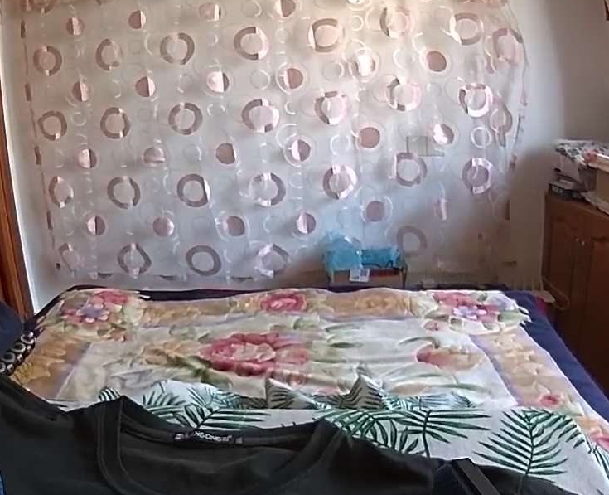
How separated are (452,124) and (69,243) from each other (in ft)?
5.80

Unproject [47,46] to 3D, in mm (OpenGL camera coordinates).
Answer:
(-1104, 957, -2112)

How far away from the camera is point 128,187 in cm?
224.5

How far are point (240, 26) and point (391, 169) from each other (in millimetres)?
847

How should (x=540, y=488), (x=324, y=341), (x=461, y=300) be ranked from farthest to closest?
(x=461, y=300), (x=324, y=341), (x=540, y=488)

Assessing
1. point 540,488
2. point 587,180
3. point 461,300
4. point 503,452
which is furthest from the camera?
point 587,180

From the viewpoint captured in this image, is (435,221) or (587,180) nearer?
(587,180)

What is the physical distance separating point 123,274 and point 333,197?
989 millimetres

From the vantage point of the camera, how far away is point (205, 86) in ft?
7.05

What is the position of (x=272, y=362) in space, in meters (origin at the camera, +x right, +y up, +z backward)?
(-0.065, -0.238, -1.093)

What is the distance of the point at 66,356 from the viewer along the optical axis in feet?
3.66

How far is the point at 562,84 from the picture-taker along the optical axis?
79.10 inches

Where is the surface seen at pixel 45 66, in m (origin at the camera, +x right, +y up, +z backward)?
(-1.122, 0.865, -2.132)

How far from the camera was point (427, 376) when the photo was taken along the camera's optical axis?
102.5 centimetres

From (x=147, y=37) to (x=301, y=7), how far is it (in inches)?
25.94

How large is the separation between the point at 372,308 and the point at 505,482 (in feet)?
3.84

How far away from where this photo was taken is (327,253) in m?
2.18

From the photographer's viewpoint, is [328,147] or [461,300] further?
[328,147]

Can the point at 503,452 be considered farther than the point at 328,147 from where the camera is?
No

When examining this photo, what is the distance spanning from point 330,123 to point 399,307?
0.98 metres

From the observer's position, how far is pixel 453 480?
0.10 m

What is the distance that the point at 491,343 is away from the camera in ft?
3.92

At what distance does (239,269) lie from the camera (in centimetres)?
226.1
